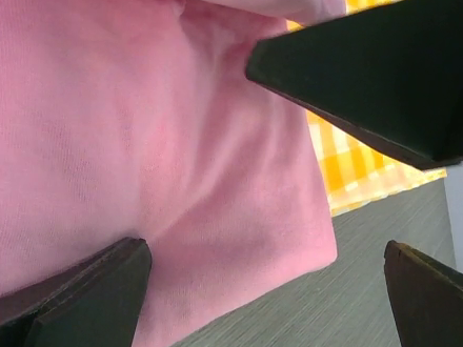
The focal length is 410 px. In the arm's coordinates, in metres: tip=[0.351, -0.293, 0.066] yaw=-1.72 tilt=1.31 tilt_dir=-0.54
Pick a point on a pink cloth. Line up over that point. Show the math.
Pink cloth: at (101, 119)
Spot straight below the gripper: (215, 255)
Gap right in the picture ≈ -0.053 m
Gap up in the picture ≈ 0.039 m
Picture right, in the arm's axes = (cos(yaw), sin(yaw)) = (cos(-1.72), sin(-1.72)) = (-0.149, -0.989)
Picture up, in the arm's axes = (-sin(yaw), cos(yaw)) = (0.989, -0.149)
Move = gap right × picture right + gap up × picture up = -0.053 × (-0.149, -0.989) + 0.039 × (0.989, -0.149) = (0.046, 0.047) m
Target = tip + move = (0.351, -0.293) + (0.046, 0.047) = (0.397, -0.246) m
Distance to move = √(0.046² + 0.047²) = 0.066 m
Lined up before the move (within 0.02 m)? 0.066 ≥ 0.02, so no
